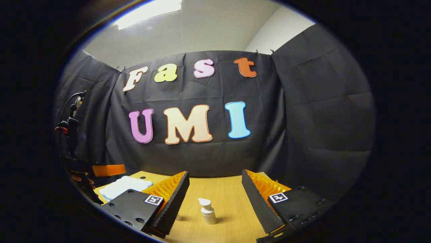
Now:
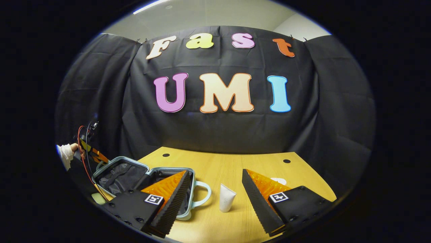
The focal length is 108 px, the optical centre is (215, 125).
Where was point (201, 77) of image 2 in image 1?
[165, 111]
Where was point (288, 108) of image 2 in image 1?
[247, 132]
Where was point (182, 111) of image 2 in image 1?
[151, 142]
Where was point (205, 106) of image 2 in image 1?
[169, 138]
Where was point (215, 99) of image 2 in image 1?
[177, 132]
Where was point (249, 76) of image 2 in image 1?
[207, 107]
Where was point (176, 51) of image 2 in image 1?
[146, 85]
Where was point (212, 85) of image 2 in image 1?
[174, 119]
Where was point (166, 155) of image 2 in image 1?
[142, 177]
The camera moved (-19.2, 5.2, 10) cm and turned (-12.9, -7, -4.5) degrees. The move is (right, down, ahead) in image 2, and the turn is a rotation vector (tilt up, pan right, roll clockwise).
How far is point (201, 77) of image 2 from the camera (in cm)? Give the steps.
Same point in image 1: (165, 111)
Lens distortion: too large to triangulate
Depth by eye ≈ 70.2 cm
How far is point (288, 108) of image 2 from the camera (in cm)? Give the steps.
Same point in image 1: (247, 132)
Lens distortion: too large to triangulate
Depth by eye ≈ 67.8 cm
